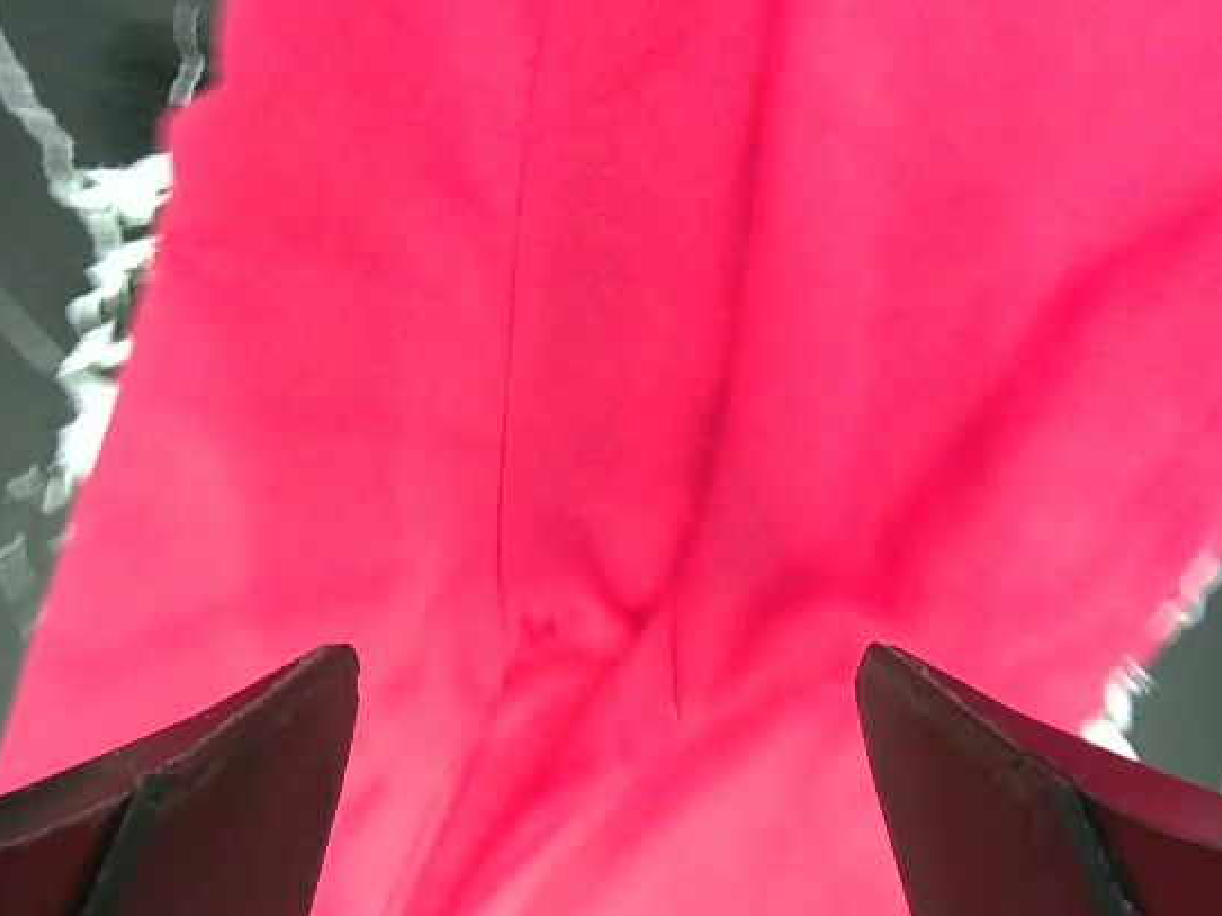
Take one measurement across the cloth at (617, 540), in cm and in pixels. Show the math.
True size ≈ 24.0 cm
Edge pixels: (73, 540), (1211, 540)
Size in the image = 1211 - 73 = 1138 px
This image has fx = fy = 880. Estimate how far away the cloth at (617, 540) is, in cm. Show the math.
Depth = focal length · true size / size in the image = 880 · 24.0 / 1138 = 18.6 cm
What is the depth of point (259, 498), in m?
0.185
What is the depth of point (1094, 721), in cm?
19.5
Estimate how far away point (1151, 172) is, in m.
0.159
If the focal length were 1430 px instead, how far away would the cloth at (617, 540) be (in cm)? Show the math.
Depth = focal length · true size / size in the image = 1430 · 24.0 / 1138 = 30.2 cm
